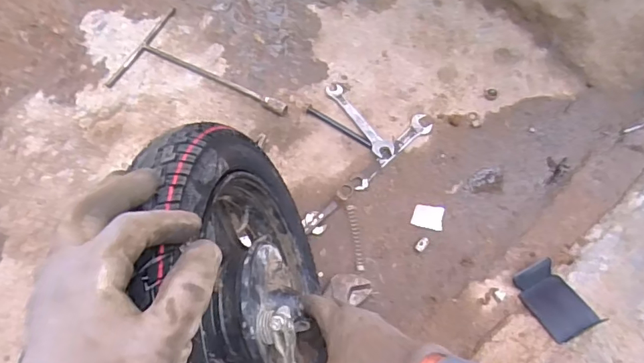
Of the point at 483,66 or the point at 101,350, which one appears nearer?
the point at 101,350

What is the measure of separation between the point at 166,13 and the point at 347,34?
31.6 centimetres

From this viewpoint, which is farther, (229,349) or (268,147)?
(268,147)

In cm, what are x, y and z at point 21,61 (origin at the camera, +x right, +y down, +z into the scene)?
(-50.5, -20.1, 81.1)

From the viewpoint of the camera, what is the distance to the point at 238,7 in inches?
32.74

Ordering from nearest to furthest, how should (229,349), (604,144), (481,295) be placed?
(229,349) → (481,295) → (604,144)

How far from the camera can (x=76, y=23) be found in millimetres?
840

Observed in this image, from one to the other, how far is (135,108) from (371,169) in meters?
0.39

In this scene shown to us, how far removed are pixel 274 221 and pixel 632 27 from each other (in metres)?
0.68

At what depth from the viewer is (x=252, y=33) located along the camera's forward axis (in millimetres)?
815

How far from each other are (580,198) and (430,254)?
0.750ft

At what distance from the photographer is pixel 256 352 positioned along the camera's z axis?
0.40m

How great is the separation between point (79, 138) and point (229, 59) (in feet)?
0.88

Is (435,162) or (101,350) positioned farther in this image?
(435,162)

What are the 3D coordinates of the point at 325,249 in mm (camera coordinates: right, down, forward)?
(5, 96, 682)

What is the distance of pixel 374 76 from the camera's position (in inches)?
30.66

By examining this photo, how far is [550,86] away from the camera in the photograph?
2.503 ft

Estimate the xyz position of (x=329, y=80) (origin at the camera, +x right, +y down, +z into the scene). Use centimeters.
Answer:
(1.1, -16.4, 78.0)

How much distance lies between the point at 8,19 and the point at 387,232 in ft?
2.45

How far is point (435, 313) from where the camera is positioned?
64.2 centimetres

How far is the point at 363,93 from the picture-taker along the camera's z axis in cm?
77.0

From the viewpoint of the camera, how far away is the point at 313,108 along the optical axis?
29.83 inches

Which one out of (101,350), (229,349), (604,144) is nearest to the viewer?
(101,350)
